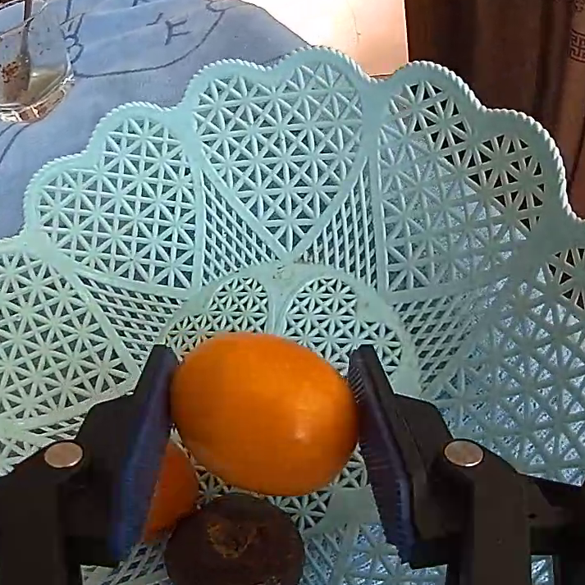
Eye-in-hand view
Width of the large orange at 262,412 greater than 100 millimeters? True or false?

False.

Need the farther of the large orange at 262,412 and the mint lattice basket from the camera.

mint lattice basket

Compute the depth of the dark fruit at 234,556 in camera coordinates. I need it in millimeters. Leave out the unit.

114

